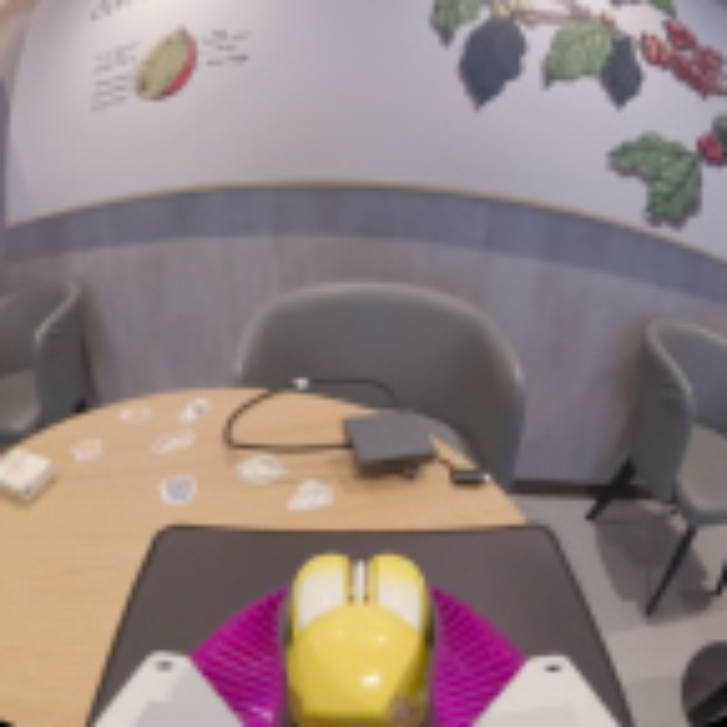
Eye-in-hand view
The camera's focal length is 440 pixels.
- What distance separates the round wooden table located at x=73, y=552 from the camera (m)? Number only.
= 0.253
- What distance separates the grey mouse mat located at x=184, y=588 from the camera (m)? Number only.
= 0.239
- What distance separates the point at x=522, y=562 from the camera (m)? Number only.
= 0.274
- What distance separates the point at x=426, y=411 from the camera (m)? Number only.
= 1.152
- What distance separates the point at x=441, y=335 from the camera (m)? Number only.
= 1.115
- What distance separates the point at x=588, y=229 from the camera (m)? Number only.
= 1.185
